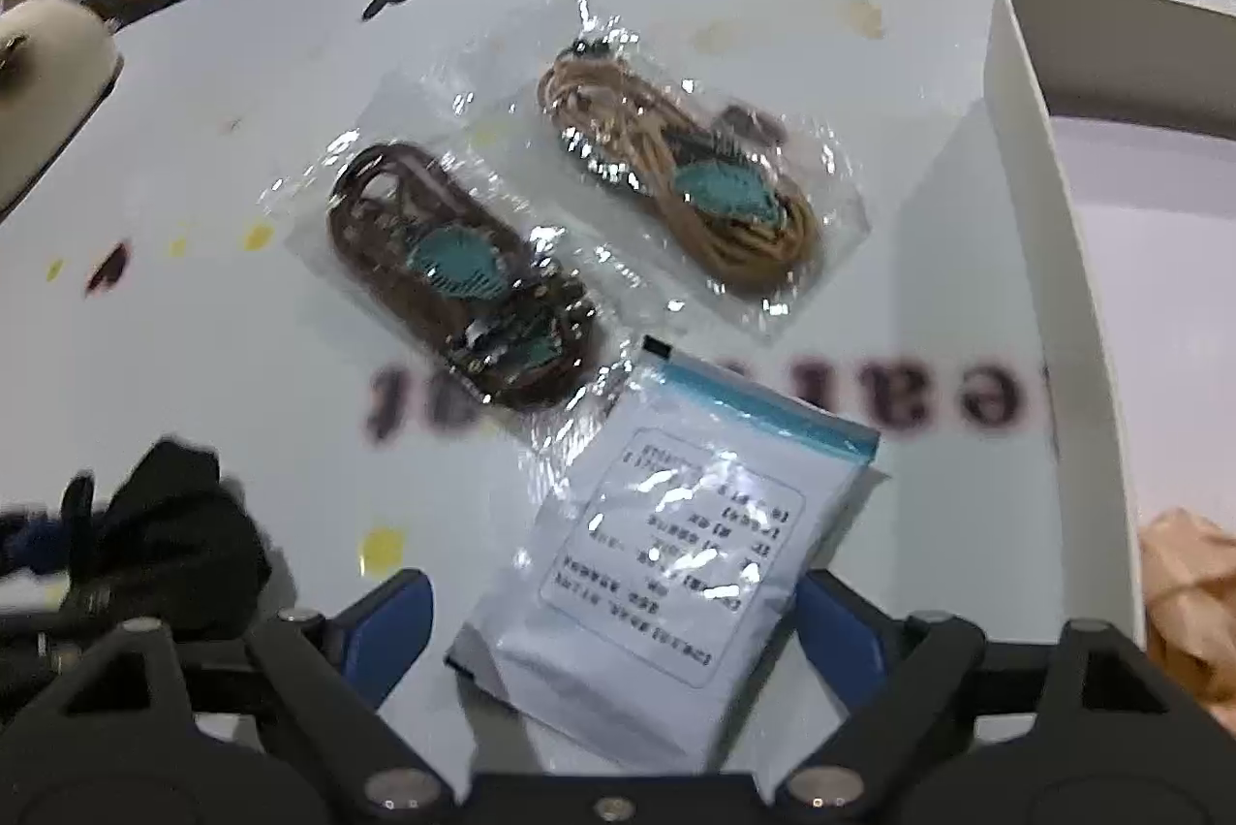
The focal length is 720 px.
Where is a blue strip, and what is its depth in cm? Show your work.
Position in the image: (766, 405)
Edge pixels: (661, 366), (875, 452)
Apparent size = √((875 - 661)² + (452 - 366)²) = 231 px
Actual size ≈ 6.0 cm
Depth = focal length · actual size / apparent size = 720 · 6.0 / 231 = 18.7 cm
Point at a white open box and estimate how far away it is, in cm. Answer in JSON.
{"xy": [1032, 196], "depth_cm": 17.2}
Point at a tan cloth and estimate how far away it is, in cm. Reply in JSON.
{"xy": [1216, 622], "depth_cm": 10.2}
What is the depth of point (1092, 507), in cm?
13.1
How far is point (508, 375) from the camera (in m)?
0.20
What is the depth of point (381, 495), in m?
0.20
